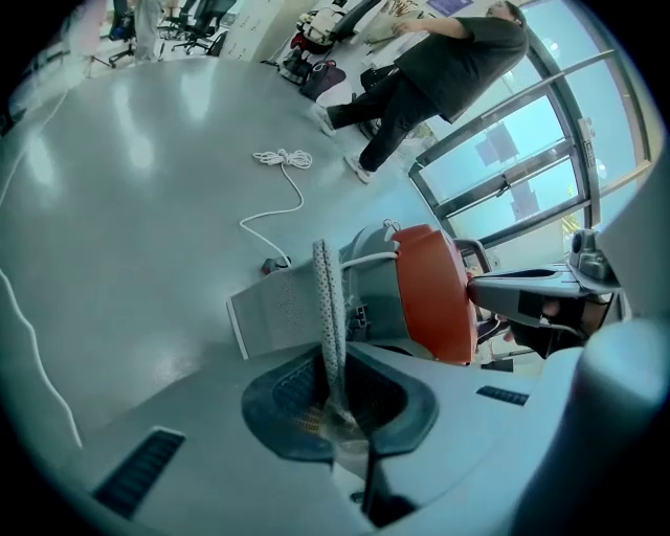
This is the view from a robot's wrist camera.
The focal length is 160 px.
quick q: the point at (399, 238) under 300 millimetres from the cam? Write 1 for yes and 0 for no.
=> 1
In terms of distance to the camera, which is greater: the point at (283, 222) or the point at (420, 197)?
=> The point at (420, 197).
how much behind the point at (429, 268) is the point at (385, 263)
Report lengths in millimeters. No need to be exact. Spell it out.
=> Thirty millimetres.
From where this photo was taken, how far away is the point at (467, 202), in millimeters? No need to be exact. Spell it out.
=> One thousand eight hundred ten millimetres.
Need depth of the point at (295, 184) from the camera. Report lengths in millimeters. No need to be exact. Spell it out.
=> Six hundred thirty-seven millimetres.
